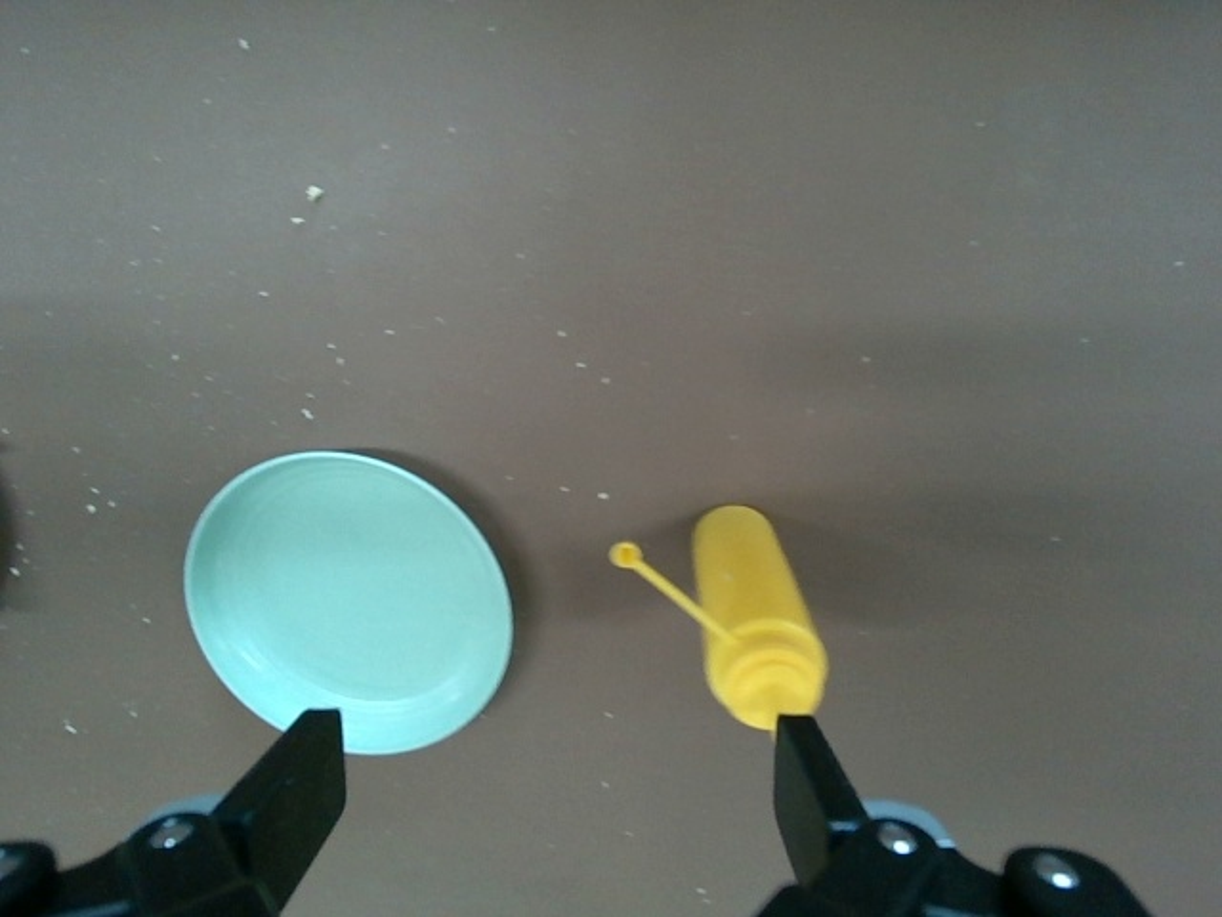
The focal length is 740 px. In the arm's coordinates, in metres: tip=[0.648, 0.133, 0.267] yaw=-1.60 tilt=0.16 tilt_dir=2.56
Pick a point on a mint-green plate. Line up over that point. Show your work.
Mint-green plate: pixel (346, 591)
Where the gripper would land: (631, 449)
Error right in the picture ≈ -0.176 m
Error up in the picture ≈ -0.091 m
Picture right, in the arm's axes = (cos(yaw), sin(yaw)) = (cos(-1.60), sin(-1.60)) = (-0.029, -1.000)
Picture up, in the arm's axes = (-sin(yaw), cos(yaw)) = (1.000, -0.029)
Move = error right · picture right + error up · picture up = -0.176 · (-0.029, -1.000) + (-0.091) · (1.000, -0.029) = (-0.086, 0.179) m
New position = tip + move = (0.648, 0.133) + (-0.086, 0.179) = (0.562, 0.312) m
Distance to move = √((-0.086)² + 0.179²) = 0.199 m
Already lined up (within 0.02 m)? 0.199 ≥ 0.02, so no
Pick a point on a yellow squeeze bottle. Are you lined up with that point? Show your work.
Yellow squeeze bottle: pixel (766, 658)
Where the gripper would land: (631, 449)
Error right in the picture ≈ 0.061 m
Error up in the picture ≈ -0.050 m
Picture right, in the arm's axes = (cos(yaw), sin(yaw)) = (cos(-1.60), sin(-1.60)) = (-0.029, -1.000)
Picture up, in the arm's axes = (-sin(yaw), cos(yaw)) = (1.000, -0.029)
Move = error right · picture right + error up · picture up = 0.061 · (-0.029, -1.000) + (-0.050) · (1.000, -0.029) = (-0.052, -0.060) m
New position = tip + move = (0.648, 0.133) + (-0.052, -0.060) = (0.596, 0.073) m
Distance to move = √((-0.052)² + (-0.060)²) = 0.079 m
Lined up (within 0.02 m)? 0.079 ≥ 0.02, so no
